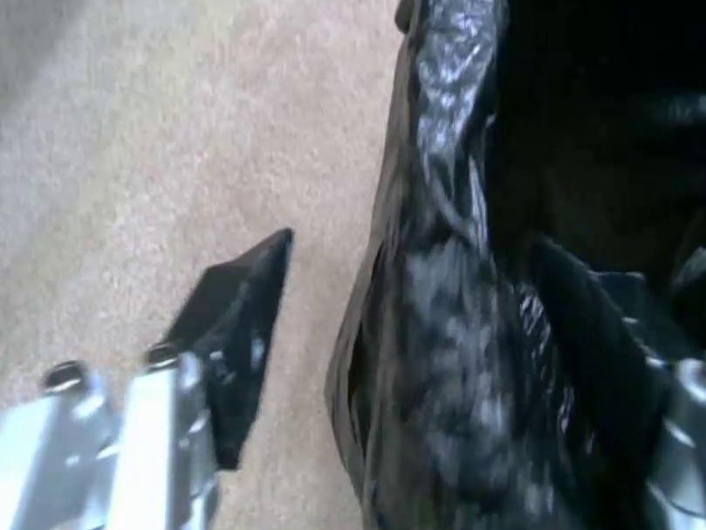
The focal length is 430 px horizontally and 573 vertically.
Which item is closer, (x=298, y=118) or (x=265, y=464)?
(x=265, y=464)

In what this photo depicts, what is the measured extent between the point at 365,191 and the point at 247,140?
0.328 ft

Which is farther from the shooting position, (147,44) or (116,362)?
(147,44)

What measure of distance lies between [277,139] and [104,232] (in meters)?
0.140

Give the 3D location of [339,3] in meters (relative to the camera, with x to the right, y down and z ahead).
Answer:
(-0.012, -0.176, 0.380)

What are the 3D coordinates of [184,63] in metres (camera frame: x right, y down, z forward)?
(-0.139, -0.126, 0.360)

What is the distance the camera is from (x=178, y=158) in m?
0.343

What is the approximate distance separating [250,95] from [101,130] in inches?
4.60

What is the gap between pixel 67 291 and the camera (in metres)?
0.318

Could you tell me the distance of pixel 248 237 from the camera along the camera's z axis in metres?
0.333

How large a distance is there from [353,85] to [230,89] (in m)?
0.102

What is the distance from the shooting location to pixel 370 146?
1.167 feet

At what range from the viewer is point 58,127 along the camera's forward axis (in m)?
0.343

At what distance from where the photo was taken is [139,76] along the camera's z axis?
35.6cm

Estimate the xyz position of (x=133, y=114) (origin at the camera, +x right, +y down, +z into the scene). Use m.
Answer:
(-0.174, -0.090, 0.349)

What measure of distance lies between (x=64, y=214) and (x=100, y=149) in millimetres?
45

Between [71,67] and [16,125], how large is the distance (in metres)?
0.052

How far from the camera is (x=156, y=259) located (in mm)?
326

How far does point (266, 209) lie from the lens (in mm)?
338

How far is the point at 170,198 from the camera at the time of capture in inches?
13.22
